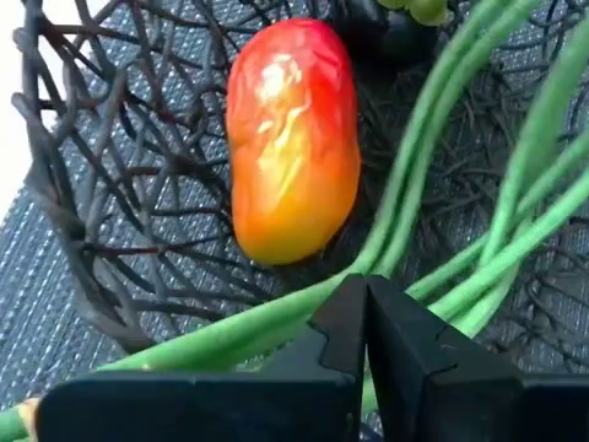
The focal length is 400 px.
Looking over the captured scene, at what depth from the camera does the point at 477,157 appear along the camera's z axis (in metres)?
0.24

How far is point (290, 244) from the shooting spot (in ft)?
0.53

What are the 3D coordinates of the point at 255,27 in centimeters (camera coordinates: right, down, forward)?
(-2.3, -11.7, 24.4)

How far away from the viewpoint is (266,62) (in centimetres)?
16.4

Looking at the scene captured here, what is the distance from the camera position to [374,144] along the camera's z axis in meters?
0.22

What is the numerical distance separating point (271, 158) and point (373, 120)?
8.8 cm

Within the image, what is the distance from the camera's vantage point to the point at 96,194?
0.700 feet

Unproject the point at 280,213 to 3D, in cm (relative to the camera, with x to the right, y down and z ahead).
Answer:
(-0.5, -0.3, 15.7)

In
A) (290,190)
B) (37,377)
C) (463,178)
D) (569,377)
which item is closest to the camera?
(569,377)

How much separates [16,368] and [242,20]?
217mm

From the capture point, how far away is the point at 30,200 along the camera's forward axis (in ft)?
0.70

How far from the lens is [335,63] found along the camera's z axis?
0.17 meters

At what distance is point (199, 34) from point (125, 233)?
0.405ft

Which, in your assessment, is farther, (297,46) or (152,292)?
(152,292)

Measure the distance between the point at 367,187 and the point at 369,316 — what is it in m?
0.14

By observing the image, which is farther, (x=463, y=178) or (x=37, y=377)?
(x=463, y=178)

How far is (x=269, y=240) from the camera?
16.1 centimetres
